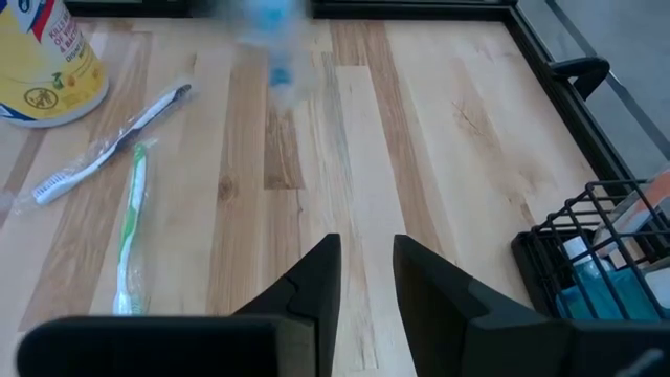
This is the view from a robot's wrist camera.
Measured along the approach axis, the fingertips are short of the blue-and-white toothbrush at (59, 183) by 0.194 metres.
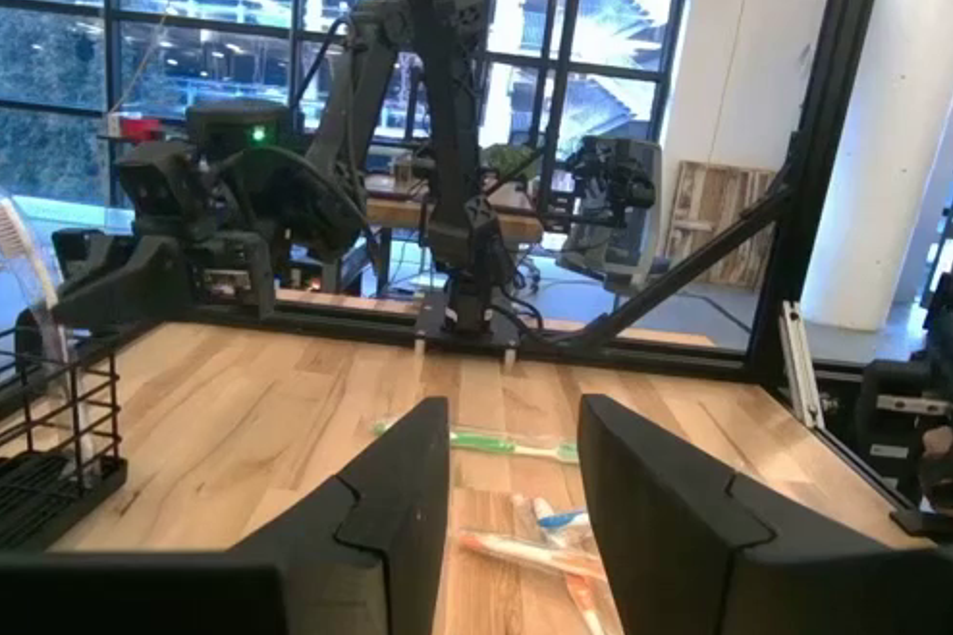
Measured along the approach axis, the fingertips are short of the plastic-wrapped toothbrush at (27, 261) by 0.232 metres.
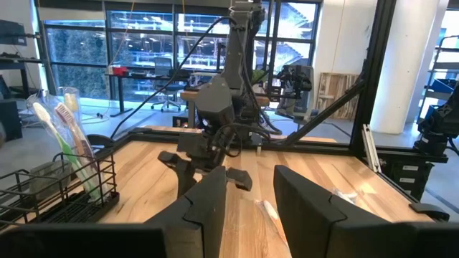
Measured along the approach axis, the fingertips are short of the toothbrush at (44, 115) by 0.227 metres.
